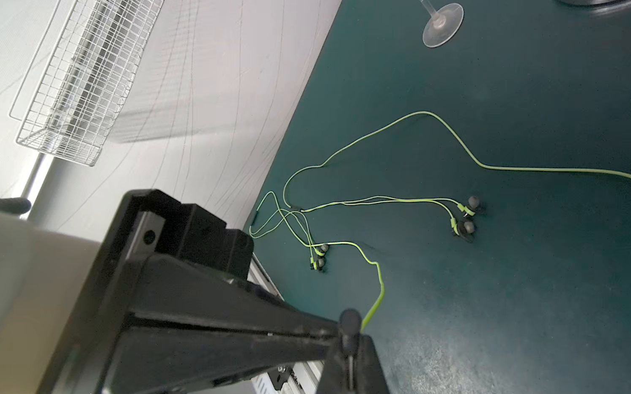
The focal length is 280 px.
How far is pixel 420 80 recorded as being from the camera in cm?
43.2

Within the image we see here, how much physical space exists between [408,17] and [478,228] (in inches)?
15.86

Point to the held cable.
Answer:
(381,294)

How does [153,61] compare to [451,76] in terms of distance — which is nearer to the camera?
[451,76]

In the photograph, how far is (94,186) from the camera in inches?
25.44

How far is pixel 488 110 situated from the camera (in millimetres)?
328

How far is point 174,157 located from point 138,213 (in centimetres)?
62.0

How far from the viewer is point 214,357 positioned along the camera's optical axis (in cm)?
10.7

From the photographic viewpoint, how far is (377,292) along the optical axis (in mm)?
371

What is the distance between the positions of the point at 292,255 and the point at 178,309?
44.5cm

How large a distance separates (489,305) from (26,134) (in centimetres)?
79.4

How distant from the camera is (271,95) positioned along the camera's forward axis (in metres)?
0.755

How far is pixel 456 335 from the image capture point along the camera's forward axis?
0.280 metres

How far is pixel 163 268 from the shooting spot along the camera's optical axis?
4.46 inches

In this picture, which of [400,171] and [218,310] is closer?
[218,310]

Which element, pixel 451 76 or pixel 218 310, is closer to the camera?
pixel 218 310

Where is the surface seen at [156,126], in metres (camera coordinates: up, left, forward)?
(0.144, 0.345, 0.665)

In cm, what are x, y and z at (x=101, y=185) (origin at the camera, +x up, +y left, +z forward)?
(2.3, 44.6, 65.1)
